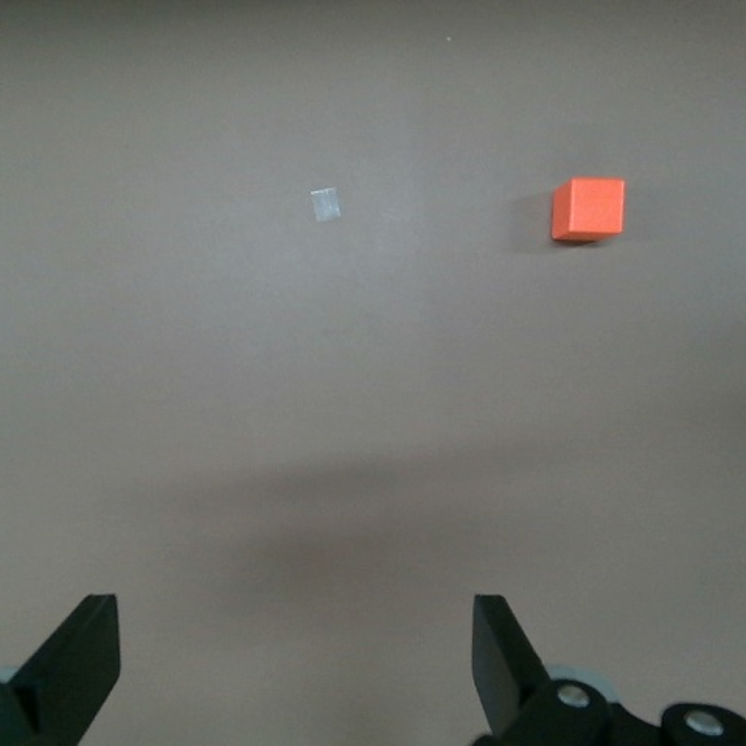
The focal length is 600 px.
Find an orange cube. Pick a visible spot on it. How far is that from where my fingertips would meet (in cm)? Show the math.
Where the fingertips would meet: at (298, 607), depth: about 16.4 cm
Orange cube: at (588, 202), depth: about 53.7 cm
Forward = object depth - fingertip depth = 53.7 - 16.4 = 37.3 cm
Right of the fingertips: about 23.7 cm
Down from the fingertips: about -22.1 cm
Distance = sqrt(forward^2 + right^2 + down^2) = sqrt(37.3^2 + 23.7^2 + (-22.1)^2) = 49.4 cm
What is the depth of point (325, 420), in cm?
60.7
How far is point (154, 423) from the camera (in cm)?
60.6
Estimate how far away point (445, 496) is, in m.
0.616
